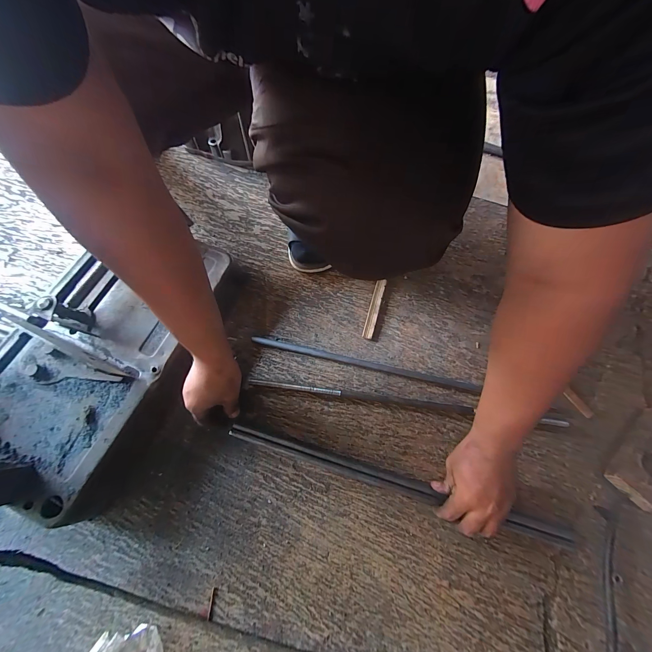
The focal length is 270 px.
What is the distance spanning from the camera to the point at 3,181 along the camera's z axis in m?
0.626

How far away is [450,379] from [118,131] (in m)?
0.522

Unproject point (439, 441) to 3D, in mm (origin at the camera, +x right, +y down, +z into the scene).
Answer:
(179, 182, 432)

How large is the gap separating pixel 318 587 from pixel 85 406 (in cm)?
41.0

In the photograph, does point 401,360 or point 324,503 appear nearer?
point 324,503

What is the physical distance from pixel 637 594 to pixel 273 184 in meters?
0.662

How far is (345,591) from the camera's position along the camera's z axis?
37.0cm

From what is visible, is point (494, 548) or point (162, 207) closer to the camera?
point (162, 207)

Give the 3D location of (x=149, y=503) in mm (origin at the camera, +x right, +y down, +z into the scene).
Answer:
(-264, 265, 409)

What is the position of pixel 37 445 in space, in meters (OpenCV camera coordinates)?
(-0.391, 0.162, 0.371)

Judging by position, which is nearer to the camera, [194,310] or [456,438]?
[194,310]

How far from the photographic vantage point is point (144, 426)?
44.6 centimetres

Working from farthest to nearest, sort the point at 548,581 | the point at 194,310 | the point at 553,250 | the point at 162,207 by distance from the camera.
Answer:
the point at 548,581 → the point at 194,310 → the point at 162,207 → the point at 553,250

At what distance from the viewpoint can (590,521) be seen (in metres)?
0.383

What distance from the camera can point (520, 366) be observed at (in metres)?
0.278

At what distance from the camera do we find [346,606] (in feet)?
1.194

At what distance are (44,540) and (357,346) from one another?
0.541 meters

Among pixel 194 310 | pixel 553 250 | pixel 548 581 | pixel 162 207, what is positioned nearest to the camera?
pixel 553 250

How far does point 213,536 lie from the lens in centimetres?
39.4

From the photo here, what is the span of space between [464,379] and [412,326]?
0.123 metres

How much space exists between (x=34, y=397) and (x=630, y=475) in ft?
2.759

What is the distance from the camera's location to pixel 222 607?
36.5cm

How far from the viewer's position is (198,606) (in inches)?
14.40
